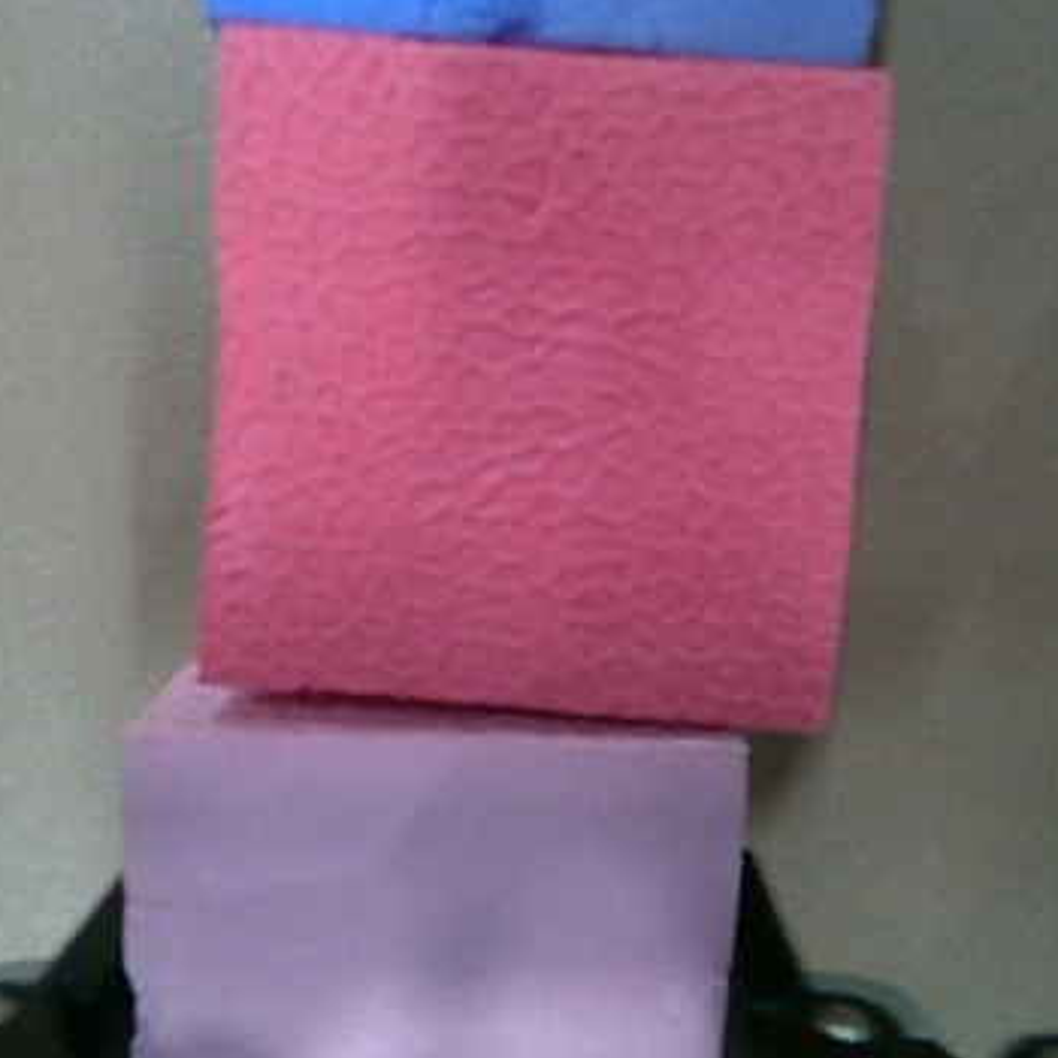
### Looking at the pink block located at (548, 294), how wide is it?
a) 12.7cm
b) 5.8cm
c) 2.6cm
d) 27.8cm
b) 5.8cm

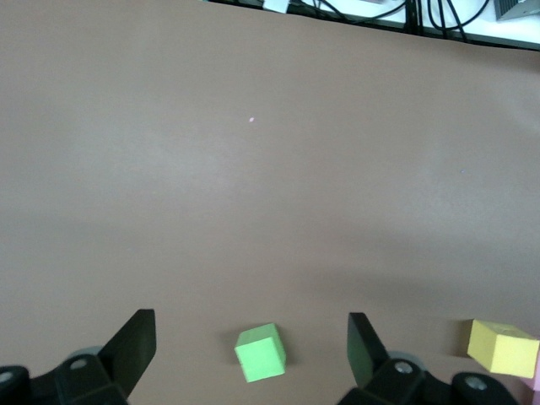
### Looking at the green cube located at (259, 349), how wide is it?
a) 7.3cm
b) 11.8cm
a) 7.3cm

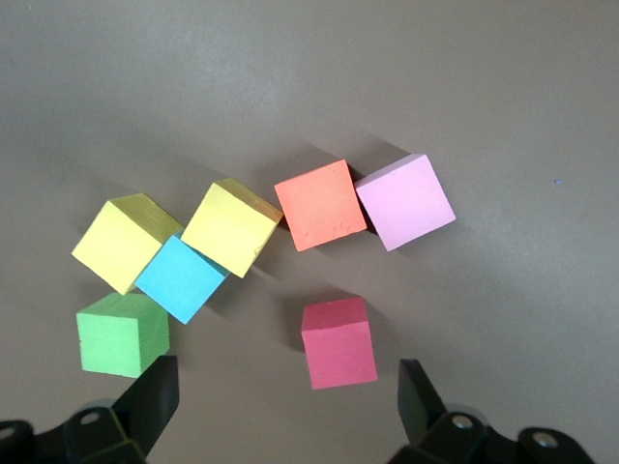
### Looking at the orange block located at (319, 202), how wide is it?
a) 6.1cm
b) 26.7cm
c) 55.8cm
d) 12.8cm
a) 6.1cm

